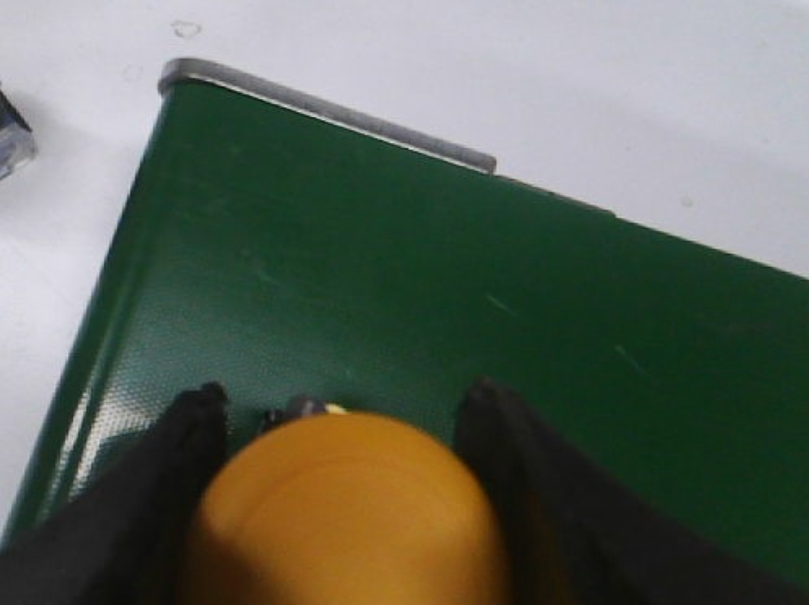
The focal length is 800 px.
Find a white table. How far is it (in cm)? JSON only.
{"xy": [12, 311], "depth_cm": 22.9}
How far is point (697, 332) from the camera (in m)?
0.19
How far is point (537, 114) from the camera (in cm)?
27.8
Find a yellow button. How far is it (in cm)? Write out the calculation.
Location: (341, 557)
Opposite edges: (188, 549), (503, 549)
Size in the image = 503 - 188 = 315 px
True size ≈ 3.9 cm
Depth = focal length · true size / size in the image = 800 · 3.9 / 315 = 9.9 cm
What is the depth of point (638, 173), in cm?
28.0
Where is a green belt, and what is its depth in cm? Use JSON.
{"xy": [469, 345], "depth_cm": 17.9}
